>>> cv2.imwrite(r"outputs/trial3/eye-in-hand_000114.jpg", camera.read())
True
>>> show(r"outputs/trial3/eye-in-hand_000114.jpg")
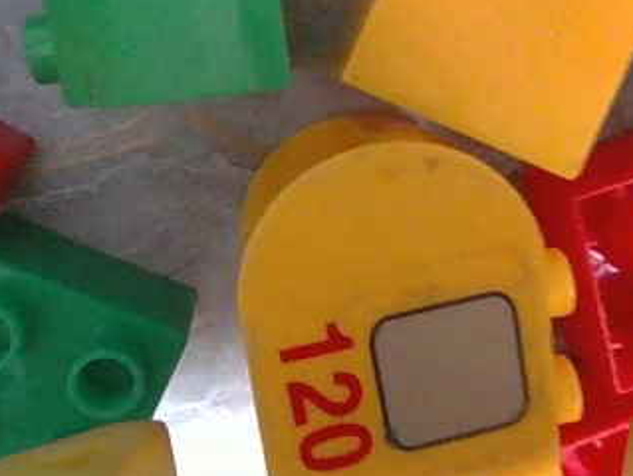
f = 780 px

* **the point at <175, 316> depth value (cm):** 11.3
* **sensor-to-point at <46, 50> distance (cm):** 10.3
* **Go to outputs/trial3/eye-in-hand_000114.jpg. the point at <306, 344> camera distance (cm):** 9.5
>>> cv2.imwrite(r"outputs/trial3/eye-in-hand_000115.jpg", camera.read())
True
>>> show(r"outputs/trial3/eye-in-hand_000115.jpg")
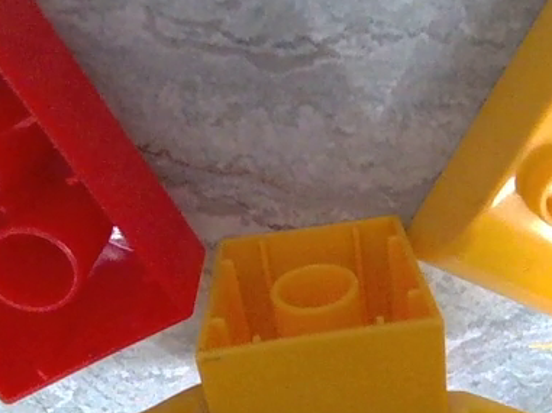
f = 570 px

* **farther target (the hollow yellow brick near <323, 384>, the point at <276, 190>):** point at <276, 190>
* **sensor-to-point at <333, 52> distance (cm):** 8.7
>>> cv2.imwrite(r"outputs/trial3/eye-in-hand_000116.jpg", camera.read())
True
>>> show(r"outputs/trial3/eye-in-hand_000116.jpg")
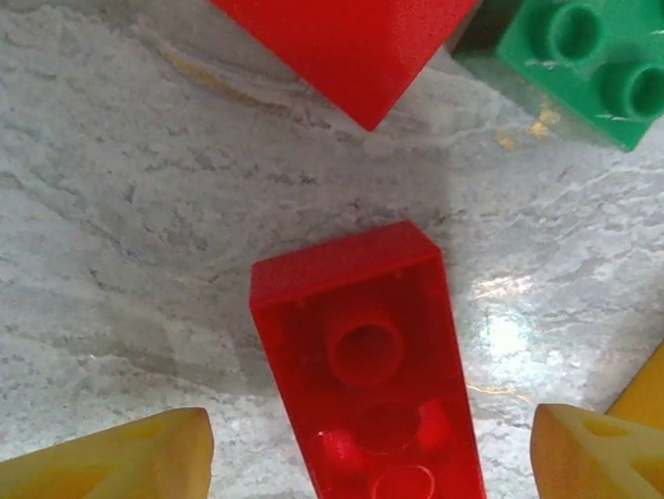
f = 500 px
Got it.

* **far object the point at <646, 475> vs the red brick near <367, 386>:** red brick near <367, 386>
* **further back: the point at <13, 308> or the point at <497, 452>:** point at <497, 452>
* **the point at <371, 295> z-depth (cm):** 8.4
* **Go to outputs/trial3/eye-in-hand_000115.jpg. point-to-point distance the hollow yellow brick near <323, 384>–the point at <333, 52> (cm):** 4.9
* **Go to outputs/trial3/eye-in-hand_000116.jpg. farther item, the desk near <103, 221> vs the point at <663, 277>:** point at <663, 277>
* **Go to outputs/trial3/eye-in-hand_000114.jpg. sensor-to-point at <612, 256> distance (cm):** 11.3
